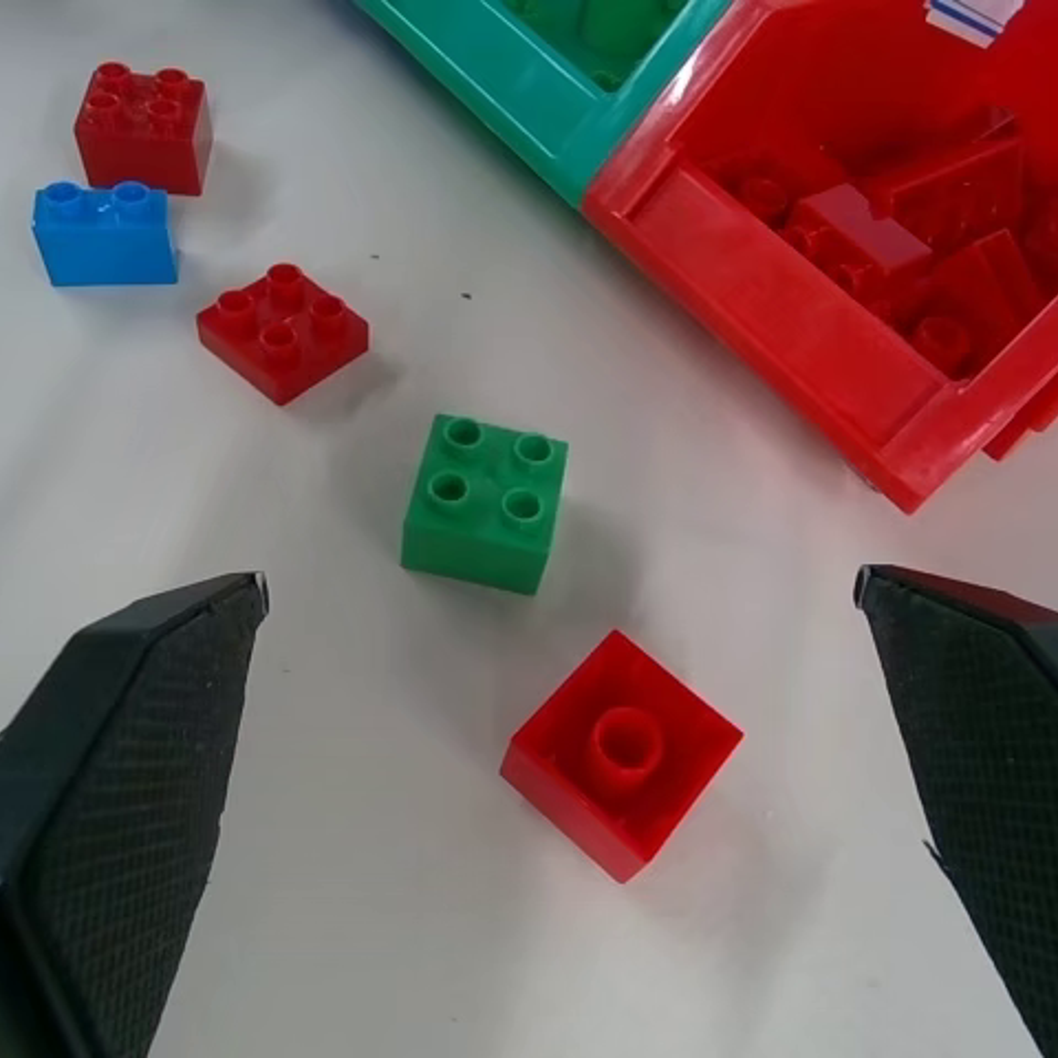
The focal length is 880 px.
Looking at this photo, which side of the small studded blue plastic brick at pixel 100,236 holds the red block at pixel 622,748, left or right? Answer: right
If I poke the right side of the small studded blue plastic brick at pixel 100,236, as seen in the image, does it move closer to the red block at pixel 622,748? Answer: no
